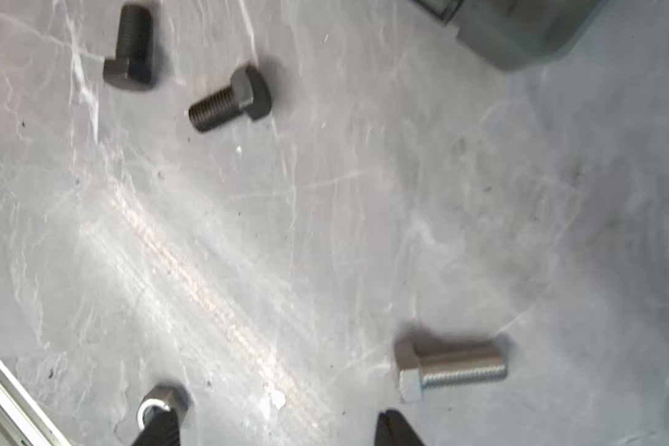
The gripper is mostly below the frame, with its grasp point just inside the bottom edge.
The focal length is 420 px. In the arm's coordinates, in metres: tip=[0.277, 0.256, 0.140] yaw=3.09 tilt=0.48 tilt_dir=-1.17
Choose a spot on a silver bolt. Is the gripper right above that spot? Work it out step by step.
Silver bolt: at (452, 368)
Where the gripper would land: (325, 287)
Error right in the image ≈ 0.060 m
Error up in the image ≈ -0.029 m
Image right, in the arm's axes = (cos(yaw), sin(yaw)) = (cos(3.09), sin(3.09)) = (-0.999, 0.052)
Image up, in the arm's axes = (-sin(yaw), cos(yaw)) = (-0.052, -0.999)
Move = error right · image right + error up · image up = 0.060 · (-0.999, 0.052) + (-0.029) · (-0.052, -0.999) = (-0.058, 0.032) m
Goal = tip + move = (0.277, 0.256) + (-0.058, 0.032) = (0.219, 0.288) m
Distance to move = √((-0.058)² + 0.032²) = 0.066 m
Lined up (within 0.02 m)? 0.066 ≥ 0.02, so no
